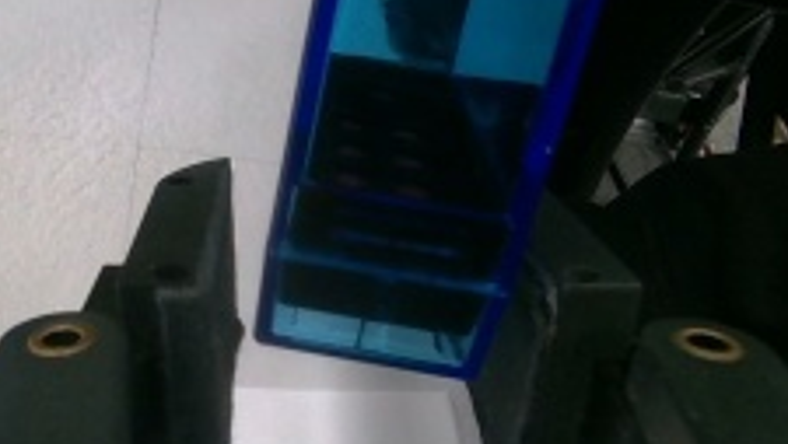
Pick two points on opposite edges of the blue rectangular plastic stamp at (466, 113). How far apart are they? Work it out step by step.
Physical span ≈ 2.8 cm
Edge pixels: (302, 82), (557, 130)
Apparent span = √((557 − 302)² + (130 − 82)²) = 259 px
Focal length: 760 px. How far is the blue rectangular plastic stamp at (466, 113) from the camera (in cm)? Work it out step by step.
Depth = focal length × physical span / apparent span = 760 × 2.8 / 259 = 8.2 cm
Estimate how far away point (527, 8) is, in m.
0.079
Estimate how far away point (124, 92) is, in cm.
28.8
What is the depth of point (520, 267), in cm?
8.8
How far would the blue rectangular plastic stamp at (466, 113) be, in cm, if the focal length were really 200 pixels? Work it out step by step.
Depth = focal length × physical span / apparent span = 200 × 2.8 / 259 = 2.2 cm
